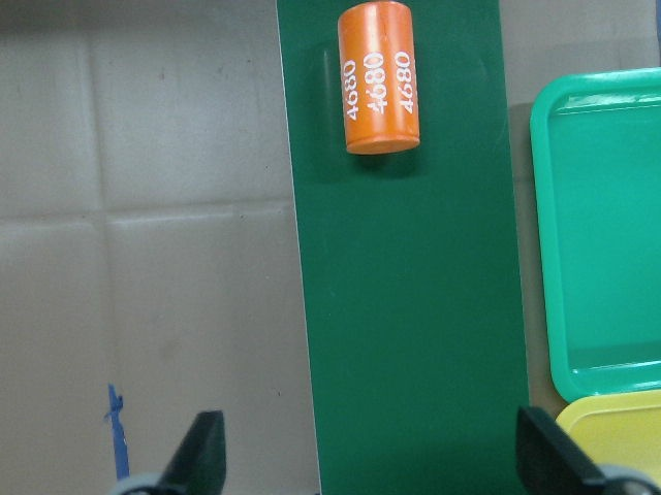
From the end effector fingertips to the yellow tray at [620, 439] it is 35.4 cm.
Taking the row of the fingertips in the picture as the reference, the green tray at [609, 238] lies above it.
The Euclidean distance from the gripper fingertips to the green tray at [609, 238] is 33.1 cm.
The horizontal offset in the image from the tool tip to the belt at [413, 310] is 4.2 cm to the right.
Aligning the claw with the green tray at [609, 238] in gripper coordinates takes 22.0 cm to the right and 4.3 cm up.
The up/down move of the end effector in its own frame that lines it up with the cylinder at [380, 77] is 14.8 cm up.
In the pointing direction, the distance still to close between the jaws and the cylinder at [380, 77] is 13.8 cm.
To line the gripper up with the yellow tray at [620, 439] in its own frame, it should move 23.2 cm to the right and 12.9 cm down.
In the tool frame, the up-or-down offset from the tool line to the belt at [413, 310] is 0.1 cm up.
